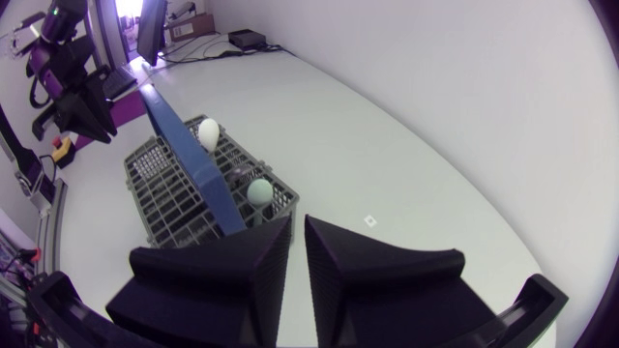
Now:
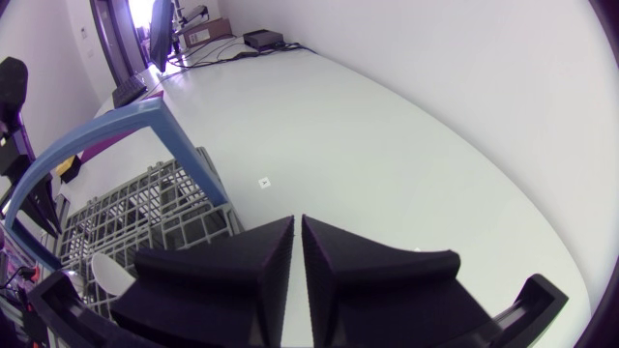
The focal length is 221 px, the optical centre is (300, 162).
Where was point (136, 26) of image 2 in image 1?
[120, 15]
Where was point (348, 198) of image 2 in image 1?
[317, 178]
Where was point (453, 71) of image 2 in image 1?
[411, 79]
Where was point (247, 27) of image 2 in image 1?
[231, 25]
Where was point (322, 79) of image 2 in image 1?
[299, 81]
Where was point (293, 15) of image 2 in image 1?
[276, 19]
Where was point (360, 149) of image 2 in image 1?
[327, 141]
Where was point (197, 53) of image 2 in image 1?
[184, 48]
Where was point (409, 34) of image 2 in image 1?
[377, 46]
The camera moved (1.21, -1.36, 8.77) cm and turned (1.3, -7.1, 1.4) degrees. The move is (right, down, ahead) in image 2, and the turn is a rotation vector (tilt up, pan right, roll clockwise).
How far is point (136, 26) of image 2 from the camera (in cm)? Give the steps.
Match in image 1: (120, 15)
Lens distortion: too large to triangulate
Depth by eye ≈ 266.5 cm
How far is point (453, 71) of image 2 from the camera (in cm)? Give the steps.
Match in image 1: (411, 79)
Lens distortion: too large to triangulate
Depth by eye ≈ 32.3 cm
